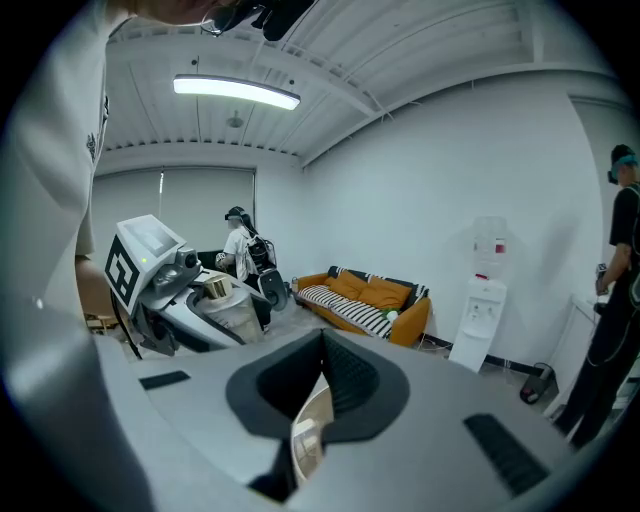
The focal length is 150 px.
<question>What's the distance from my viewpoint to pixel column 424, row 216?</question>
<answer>56.5 inches.</answer>
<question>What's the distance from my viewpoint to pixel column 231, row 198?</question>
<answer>104.5 inches.</answer>
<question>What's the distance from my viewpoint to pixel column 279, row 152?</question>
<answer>110.6 inches.</answer>
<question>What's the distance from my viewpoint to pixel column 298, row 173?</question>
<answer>122.5 inches.</answer>
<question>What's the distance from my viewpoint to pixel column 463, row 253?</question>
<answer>44.9 inches.</answer>
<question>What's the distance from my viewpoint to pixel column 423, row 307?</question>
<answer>52.3 inches.</answer>
